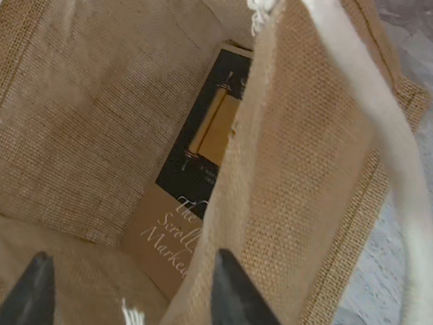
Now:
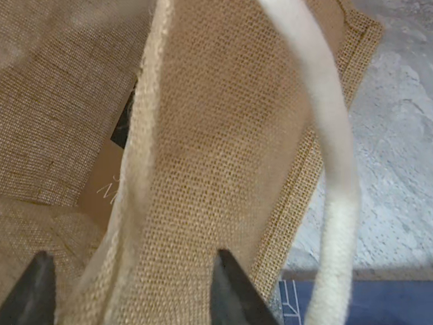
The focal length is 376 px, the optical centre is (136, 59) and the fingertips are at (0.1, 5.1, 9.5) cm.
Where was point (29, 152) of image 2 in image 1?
[82, 191]
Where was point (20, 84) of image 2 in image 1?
[80, 126]
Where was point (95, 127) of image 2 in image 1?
[140, 169]
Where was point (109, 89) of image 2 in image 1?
[155, 133]
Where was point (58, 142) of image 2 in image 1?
[107, 183]
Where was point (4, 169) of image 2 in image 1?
[60, 205]
